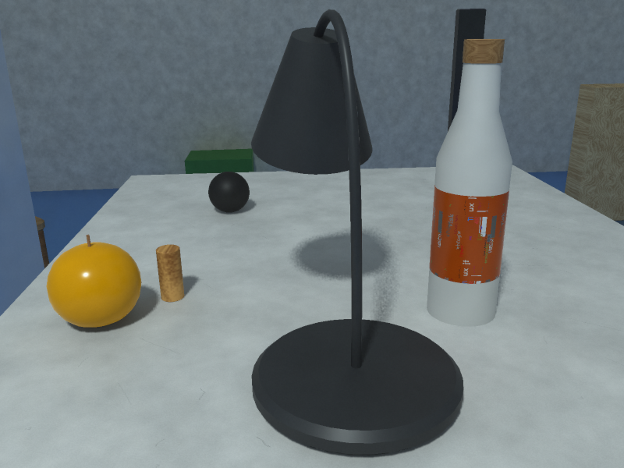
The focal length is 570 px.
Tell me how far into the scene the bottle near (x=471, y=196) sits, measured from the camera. 445mm
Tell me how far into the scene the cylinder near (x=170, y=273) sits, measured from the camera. 523mm
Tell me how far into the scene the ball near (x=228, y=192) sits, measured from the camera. 759mm
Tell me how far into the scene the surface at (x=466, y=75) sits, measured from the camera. 436mm
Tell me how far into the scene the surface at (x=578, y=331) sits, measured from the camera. 473mm
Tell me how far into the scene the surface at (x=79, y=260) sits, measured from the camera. 459mm
